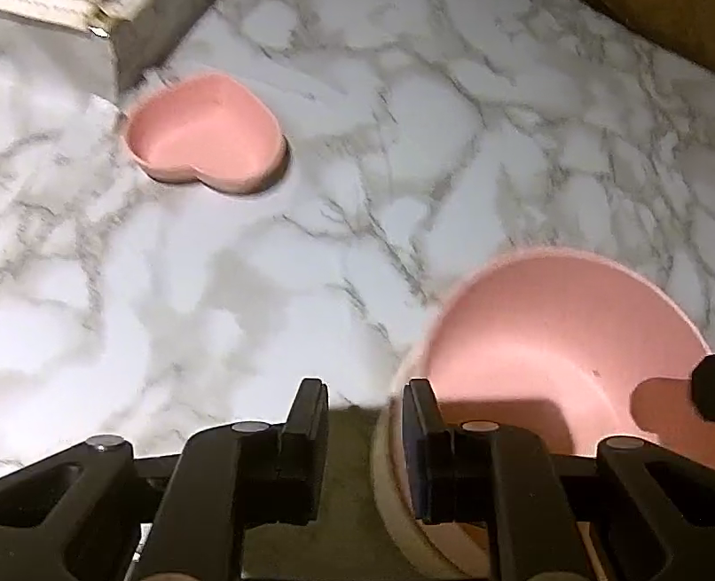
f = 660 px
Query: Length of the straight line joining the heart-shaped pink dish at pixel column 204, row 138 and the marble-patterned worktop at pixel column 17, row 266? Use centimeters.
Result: The distance is about 11.5cm.
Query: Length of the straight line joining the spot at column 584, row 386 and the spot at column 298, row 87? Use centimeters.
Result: The distance is about 23.2cm.
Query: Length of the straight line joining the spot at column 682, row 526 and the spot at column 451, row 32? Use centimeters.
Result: The distance is about 39.3cm.
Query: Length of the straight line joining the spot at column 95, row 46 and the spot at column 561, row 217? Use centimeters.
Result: The distance is about 26.0cm.
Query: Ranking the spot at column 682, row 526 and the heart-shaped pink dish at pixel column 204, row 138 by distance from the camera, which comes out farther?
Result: That's the heart-shaped pink dish at pixel column 204, row 138.
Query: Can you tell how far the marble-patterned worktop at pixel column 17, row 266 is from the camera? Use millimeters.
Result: Roughly 281mm from the viewpoint.
